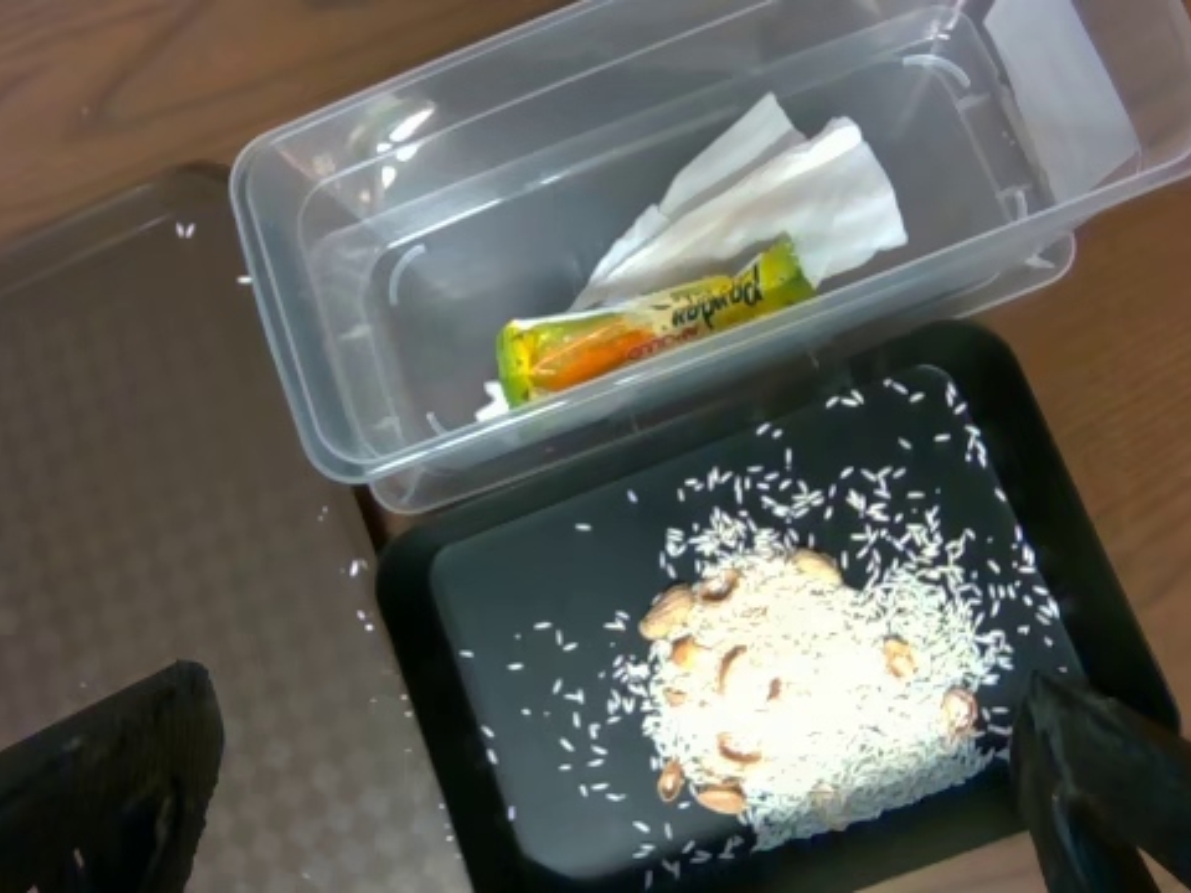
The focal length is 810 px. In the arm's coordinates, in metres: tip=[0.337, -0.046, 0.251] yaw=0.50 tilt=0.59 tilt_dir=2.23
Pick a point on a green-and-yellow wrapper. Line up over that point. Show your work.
Green-and-yellow wrapper: pixel (566, 348)
Going straight down, the gripper lands at: (668, 617)
Offset right in the image ≈ -0.040 m
Offset up in the image ≈ 0.108 m
Image right, in the arm's axes = (cos(yaw), sin(yaw)) = (cos(0.50), sin(0.50)) = (0.878, 0.479)
Image up, in the arm's axes = (-sin(yaw), cos(yaw)) = (-0.479, 0.878)
Move = offset right · image right + offset up · image up = -0.040 · (0.878, 0.479) + 0.108 · (-0.479, 0.878) = (-0.087, 0.076) m
Goal = tip + move = (0.337, -0.046) + (-0.087, 0.076) = (0.250, 0.030) m
Length of the move = √((-0.087)² + 0.076²) = 0.116 m
Lined up already (within 0.02 m)? 0.116 ≥ 0.02, so no
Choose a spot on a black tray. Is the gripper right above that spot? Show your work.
Black tray: pixel (504, 566)
Going straight down, the gripper lands at: (668, 617)
Offset right in the image ≈ -0.072 m
Offset up in the image ≈ 0.021 m
Image right, in the arm's axes = (cos(yaw), sin(yaw)) = (cos(0.50), sin(0.50)) = (0.878, 0.479)
Image up, in the arm's axes = (-sin(yaw), cos(yaw)) = (-0.479, 0.878)
Move = offset right · image right + offset up · image up = -0.072 · (0.878, 0.479) + 0.021 · (-0.479, 0.878) = (-0.073, -0.016) m
Goal = tip + move = (0.337, -0.046) + (-0.073, -0.016) = (0.264, -0.062) m
Length of the move = √((-0.073)² + (-0.016)²) = 0.075 m
Lined up (within 0.02 m)? 0.075 ≥ 0.02, so no
